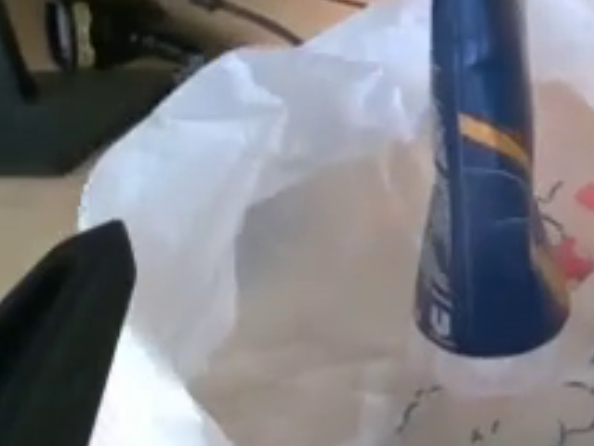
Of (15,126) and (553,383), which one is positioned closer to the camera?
(553,383)

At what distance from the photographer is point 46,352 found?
9.6 centimetres

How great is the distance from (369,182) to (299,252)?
3.7 cm

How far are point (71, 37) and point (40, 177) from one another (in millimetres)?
201

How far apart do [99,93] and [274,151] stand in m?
0.461

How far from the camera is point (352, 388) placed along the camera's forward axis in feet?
1.113

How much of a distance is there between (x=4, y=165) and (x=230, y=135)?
0.404 metres

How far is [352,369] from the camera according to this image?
1.138 feet

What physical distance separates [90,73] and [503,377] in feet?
1.671

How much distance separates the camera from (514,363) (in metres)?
0.350

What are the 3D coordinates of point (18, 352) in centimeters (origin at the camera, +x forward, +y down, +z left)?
(9.8, 1.4, 2.8)

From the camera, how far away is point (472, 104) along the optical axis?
0.863 ft

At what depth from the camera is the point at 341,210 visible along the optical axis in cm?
34.6

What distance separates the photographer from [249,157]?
265 mm

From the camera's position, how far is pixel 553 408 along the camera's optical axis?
1.060ft

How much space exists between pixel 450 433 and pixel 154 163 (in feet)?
0.480

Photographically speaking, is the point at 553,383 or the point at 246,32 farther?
the point at 246,32

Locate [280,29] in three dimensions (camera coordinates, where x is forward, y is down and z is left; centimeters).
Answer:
(72.4, -14.7, 1.2)

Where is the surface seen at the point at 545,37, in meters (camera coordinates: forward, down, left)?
(0.361, -0.074, -0.098)

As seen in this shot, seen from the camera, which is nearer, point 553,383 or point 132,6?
point 553,383

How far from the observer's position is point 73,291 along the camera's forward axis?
0.346 feet
